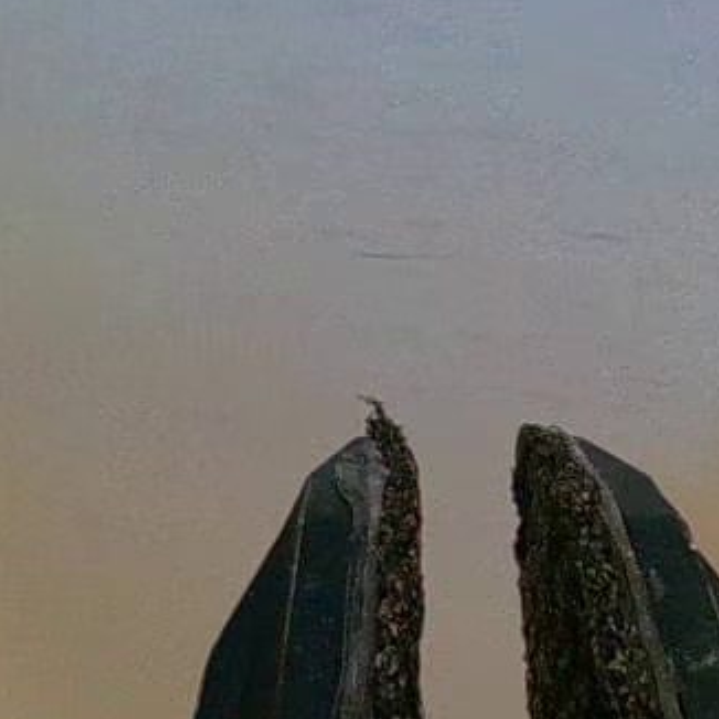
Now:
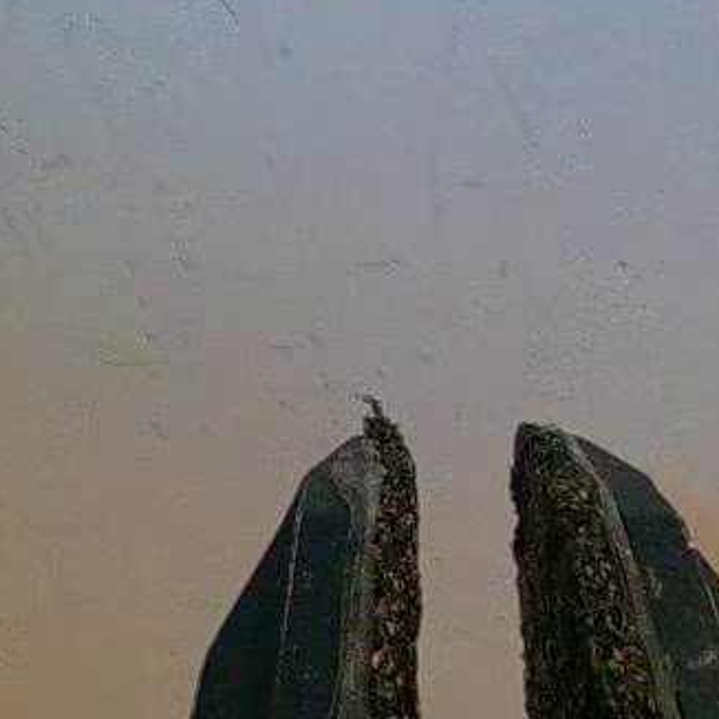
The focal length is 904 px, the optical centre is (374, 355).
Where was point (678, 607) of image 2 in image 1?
on the gripper
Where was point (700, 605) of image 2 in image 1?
on the gripper
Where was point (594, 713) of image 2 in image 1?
on the gripper
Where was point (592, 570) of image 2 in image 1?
on the gripper
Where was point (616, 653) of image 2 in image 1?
on the gripper
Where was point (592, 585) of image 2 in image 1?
on the gripper
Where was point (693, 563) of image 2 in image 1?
on the gripper
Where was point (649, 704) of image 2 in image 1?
on the gripper
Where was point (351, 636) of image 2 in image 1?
on the gripper
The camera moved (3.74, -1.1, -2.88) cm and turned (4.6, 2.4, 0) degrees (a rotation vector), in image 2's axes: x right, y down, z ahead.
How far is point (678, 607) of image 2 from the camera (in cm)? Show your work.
Same point in image 1: it moves with the camera, so can't triangulate
Depth by eye ≈ 7.7 cm
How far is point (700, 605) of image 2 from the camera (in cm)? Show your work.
Same point in image 1: it moves with the camera, so can't triangulate
Depth by eye ≈ 7.7 cm
